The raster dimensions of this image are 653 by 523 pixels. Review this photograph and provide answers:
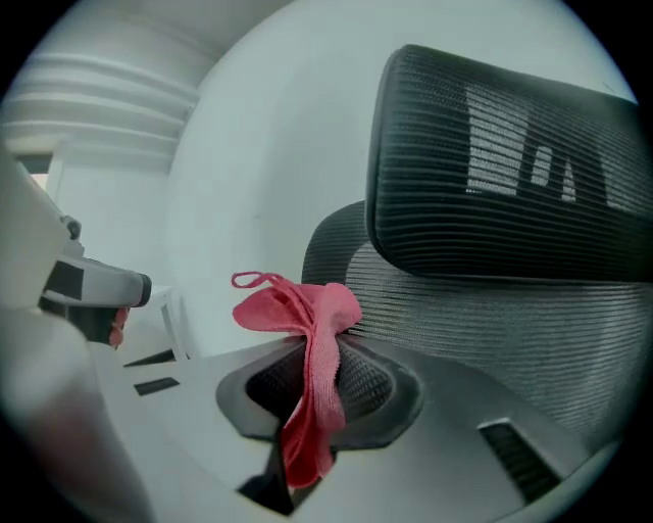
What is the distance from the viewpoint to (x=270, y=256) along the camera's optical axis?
11.00 inches

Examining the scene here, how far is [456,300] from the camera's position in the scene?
3.74 inches

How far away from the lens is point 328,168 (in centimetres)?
22.0

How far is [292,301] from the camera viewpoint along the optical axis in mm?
110

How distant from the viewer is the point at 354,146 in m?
0.20

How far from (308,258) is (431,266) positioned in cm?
11.5

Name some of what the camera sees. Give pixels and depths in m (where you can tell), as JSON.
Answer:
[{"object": "cloth", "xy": [312, 317], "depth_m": 0.097}, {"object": "mesh backrest", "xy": [491, 328]}, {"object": "headrest", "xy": [510, 173]}]

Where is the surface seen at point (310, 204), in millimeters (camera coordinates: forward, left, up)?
(237, 25, 86)

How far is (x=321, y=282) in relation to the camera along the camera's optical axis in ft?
0.51

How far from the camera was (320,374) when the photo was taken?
0.283 ft

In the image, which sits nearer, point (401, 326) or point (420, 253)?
point (420, 253)

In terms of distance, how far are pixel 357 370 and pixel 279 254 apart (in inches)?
9.11

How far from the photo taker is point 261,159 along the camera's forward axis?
0.945ft

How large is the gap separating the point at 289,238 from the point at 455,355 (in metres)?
0.26

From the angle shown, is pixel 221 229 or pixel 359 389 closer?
pixel 359 389

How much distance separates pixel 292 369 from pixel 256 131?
1.516 ft

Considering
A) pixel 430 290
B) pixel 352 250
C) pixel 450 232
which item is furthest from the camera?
pixel 352 250

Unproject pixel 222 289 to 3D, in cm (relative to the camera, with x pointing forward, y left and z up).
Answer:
(37.1, 28.2, -8.3)
